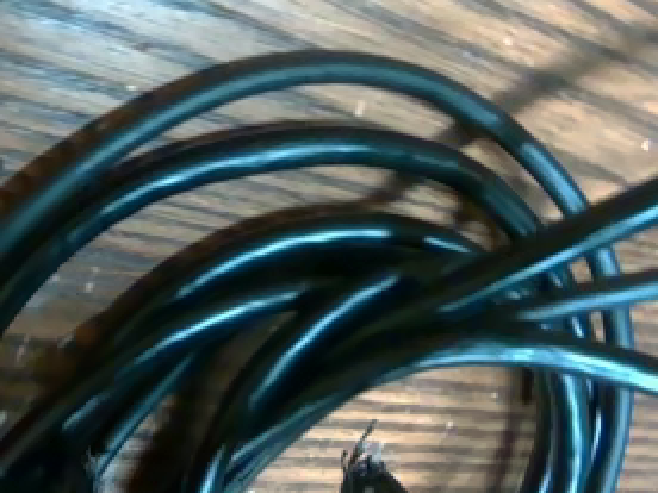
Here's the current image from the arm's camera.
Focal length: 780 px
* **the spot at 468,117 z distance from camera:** 10.7 centimeters
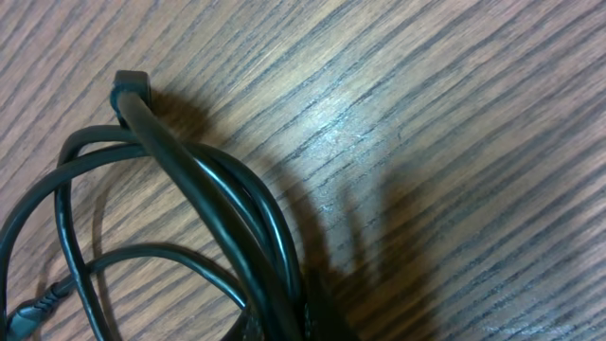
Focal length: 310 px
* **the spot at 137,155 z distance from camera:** 10.4 centimeters
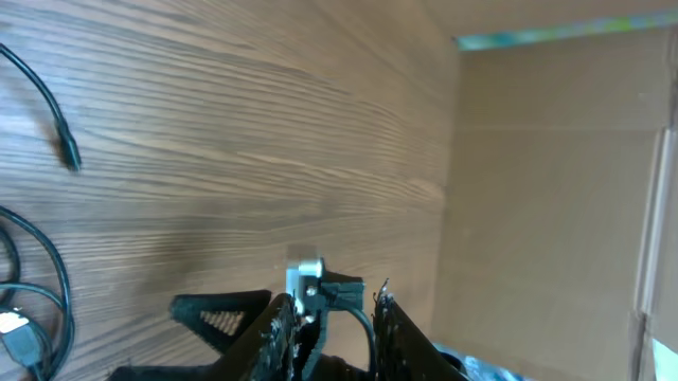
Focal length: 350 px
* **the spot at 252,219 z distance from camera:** 41.1 centimeters
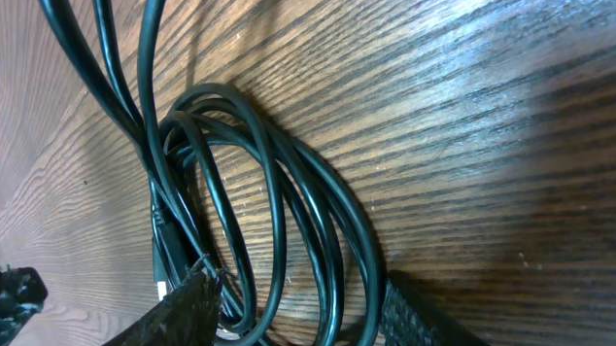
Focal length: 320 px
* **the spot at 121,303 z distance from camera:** 25.6 centimeters
